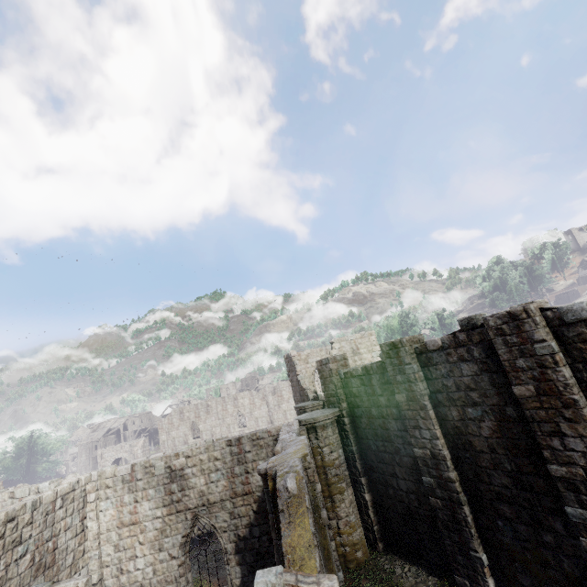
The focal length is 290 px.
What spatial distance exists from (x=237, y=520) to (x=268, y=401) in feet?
126

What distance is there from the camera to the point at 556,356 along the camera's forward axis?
742 cm

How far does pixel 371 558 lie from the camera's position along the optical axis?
12.8 metres

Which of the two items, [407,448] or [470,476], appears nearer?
[470,476]

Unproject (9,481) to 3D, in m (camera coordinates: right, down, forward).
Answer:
(-56.76, 37.69, 58.69)

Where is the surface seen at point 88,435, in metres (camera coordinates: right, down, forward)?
(-41.91, 28.97, 60.00)

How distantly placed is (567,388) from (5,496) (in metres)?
21.7

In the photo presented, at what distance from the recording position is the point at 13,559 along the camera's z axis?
9.37 m

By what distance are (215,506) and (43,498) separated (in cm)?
641

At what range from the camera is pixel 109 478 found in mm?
13273

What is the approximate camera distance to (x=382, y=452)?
13.0 m

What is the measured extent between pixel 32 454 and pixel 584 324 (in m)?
80.9

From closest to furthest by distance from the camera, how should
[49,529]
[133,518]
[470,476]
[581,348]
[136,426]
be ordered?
[581,348]
[470,476]
[49,529]
[133,518]
[136,426]

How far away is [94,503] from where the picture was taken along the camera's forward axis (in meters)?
12.8

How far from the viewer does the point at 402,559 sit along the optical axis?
1212 cm

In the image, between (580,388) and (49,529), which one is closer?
(580,388)

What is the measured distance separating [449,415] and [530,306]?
15.4 ft

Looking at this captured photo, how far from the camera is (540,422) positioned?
25.4 feet

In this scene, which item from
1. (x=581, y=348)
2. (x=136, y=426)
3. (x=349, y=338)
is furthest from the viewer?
(x=136, y=426)

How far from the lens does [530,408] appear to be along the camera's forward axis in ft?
26.0

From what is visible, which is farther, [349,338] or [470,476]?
[349,338]

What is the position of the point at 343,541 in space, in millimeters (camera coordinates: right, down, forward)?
(2154, 10692, 12648)

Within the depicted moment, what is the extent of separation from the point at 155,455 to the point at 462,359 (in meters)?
13.9
